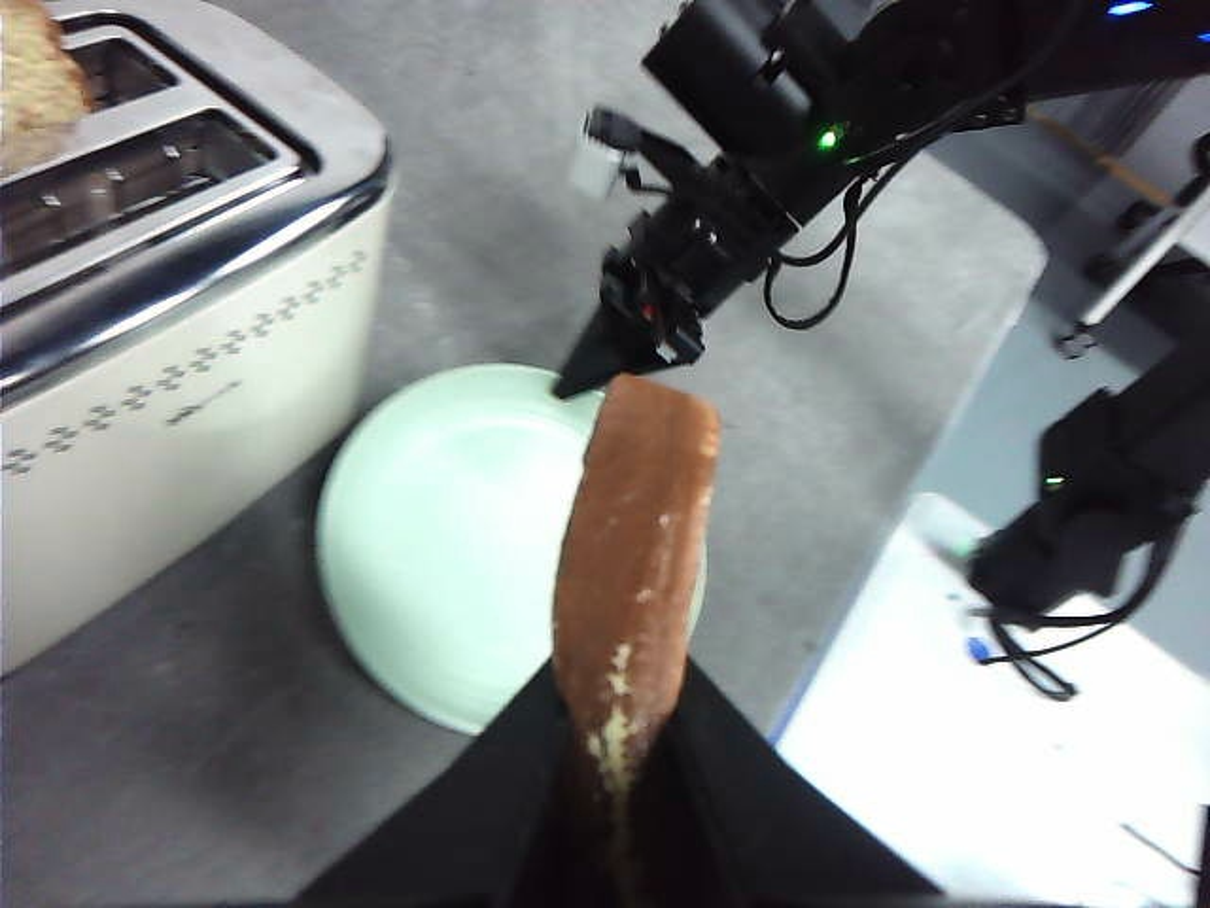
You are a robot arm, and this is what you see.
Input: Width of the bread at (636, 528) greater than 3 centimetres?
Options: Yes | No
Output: No
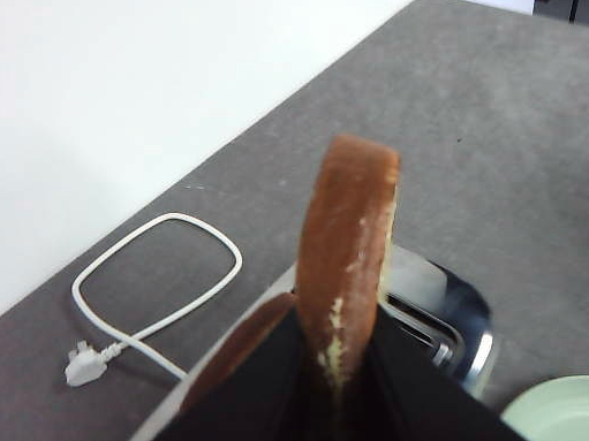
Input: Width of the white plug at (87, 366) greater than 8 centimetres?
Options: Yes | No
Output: No
